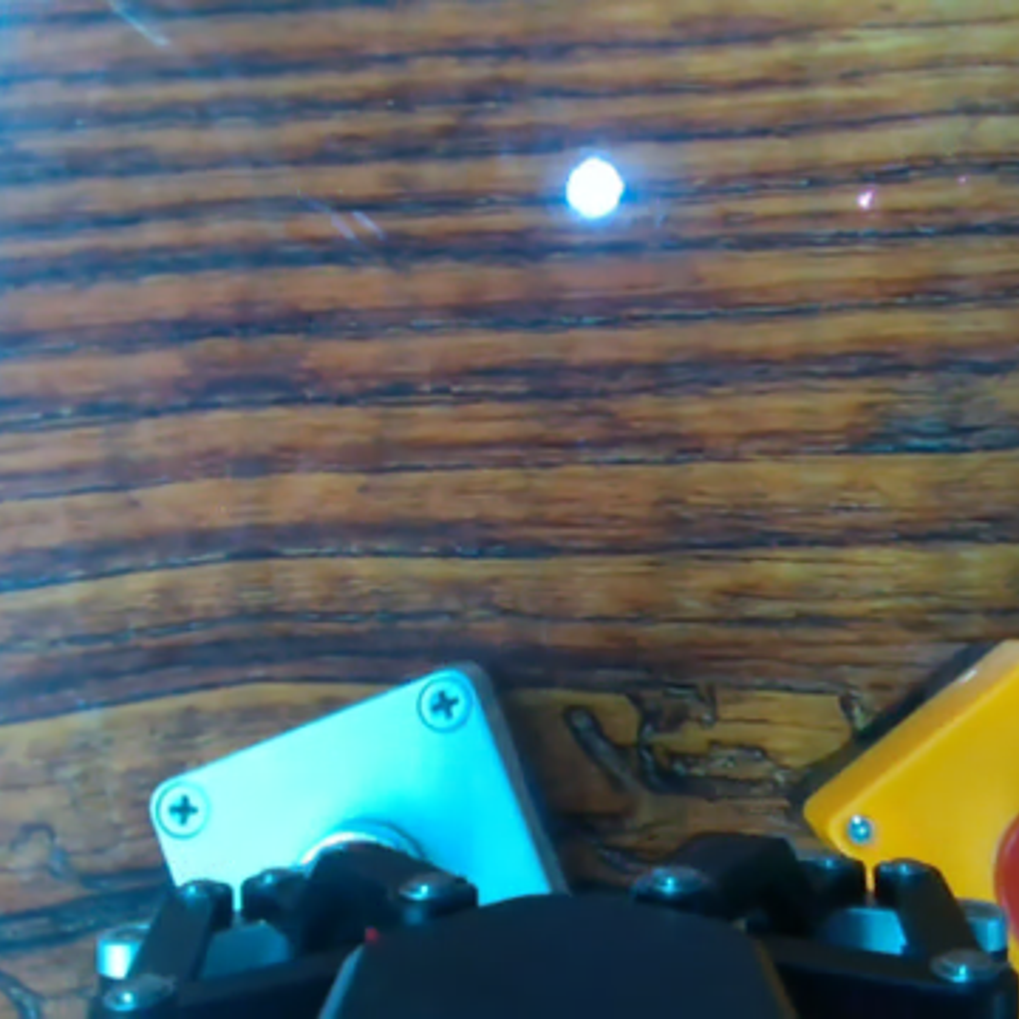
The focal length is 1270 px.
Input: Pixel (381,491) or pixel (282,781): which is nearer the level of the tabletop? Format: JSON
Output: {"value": "pixel (381,491)"}
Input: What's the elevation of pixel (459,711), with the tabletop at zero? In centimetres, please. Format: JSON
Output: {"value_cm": 8.4}
